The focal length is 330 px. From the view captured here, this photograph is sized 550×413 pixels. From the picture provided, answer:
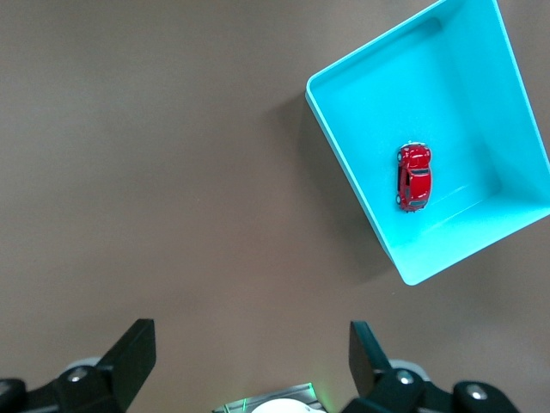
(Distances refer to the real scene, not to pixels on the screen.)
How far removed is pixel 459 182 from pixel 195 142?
42.3 centimetres

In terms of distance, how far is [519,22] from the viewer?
0.493 meters

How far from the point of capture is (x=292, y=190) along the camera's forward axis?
52.8 cm

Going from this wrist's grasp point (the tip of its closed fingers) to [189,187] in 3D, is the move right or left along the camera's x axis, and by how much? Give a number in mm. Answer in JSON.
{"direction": "left", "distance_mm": 126}

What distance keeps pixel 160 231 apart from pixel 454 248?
0.452 meters

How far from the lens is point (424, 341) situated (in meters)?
0.616

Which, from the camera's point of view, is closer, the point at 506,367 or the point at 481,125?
the point at 481,125

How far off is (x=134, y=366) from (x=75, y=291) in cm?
51.7

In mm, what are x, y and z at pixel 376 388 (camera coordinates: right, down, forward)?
(31, 56, 102)

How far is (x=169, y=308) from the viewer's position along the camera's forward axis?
569mm

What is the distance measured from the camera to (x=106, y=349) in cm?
58.5

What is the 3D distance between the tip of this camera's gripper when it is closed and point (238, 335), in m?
0.460

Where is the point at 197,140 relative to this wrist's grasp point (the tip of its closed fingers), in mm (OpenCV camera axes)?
(-109, -161, 336)

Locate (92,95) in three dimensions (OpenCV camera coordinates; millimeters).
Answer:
(-268, -162, 478)

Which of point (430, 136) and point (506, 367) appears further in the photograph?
point (506, 367)

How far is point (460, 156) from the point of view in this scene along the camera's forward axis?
52.1cm

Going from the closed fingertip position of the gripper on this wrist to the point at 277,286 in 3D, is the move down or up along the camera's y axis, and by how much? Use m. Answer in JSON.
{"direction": "down", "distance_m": 0.075}

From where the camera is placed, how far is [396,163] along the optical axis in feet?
1.724

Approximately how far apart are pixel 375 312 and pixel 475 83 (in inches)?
15.73

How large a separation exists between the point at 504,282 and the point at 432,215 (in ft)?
0.647

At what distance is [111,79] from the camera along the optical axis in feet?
1.554

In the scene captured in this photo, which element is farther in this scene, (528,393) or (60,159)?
(528,393)

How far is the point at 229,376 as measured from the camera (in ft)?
2.007

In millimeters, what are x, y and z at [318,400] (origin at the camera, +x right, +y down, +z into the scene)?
(80, 371, 637)

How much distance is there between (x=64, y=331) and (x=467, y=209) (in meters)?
0.718
